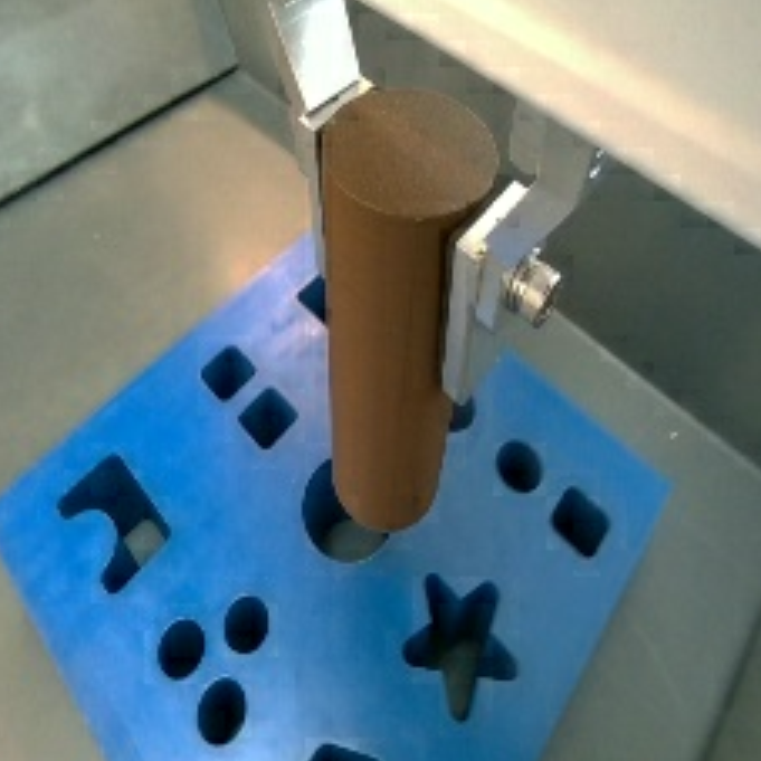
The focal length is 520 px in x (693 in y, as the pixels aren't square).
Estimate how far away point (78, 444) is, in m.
0.255
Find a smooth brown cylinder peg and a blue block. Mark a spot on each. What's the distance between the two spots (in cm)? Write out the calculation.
Smooth brown cylinder peg: at (400, 169), depth ~ 11.2 cm
Blue block: at (222, 668), depth ~ 20.7 cm
Difference across the image ~ 13.3 cm
Depth difference = 20.7 - 11.2 = 9.5 cm
Total distance = sqrt(difference across the image**2 + depth difference**2) = sqrt(13.3**2 + 9.5**2) = 16.3 cm
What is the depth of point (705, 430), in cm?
32.5
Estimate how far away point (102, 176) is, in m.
0.437
